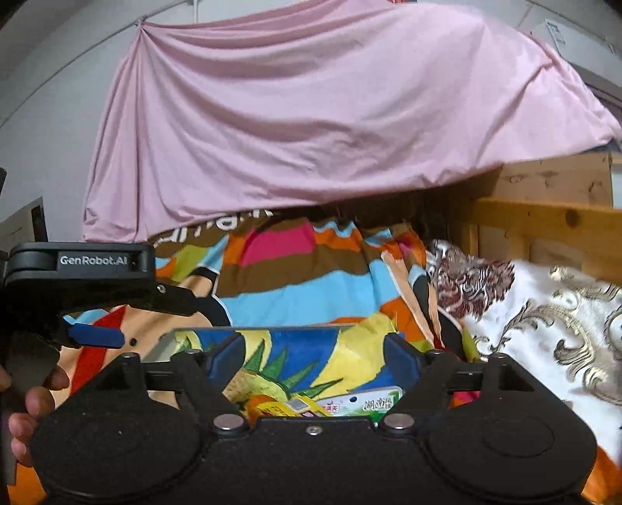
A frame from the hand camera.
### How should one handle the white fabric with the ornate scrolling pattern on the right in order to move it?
One should pinch a fold of the fabric firmly and lift it gently, so that it does not snag on the wooden frame.

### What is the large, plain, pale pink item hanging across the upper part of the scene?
It is a draped piece of fabric, such as a sheet.

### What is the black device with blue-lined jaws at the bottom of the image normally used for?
Grasping and picking up objects.

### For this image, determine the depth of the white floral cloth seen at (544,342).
20.7 centimeters

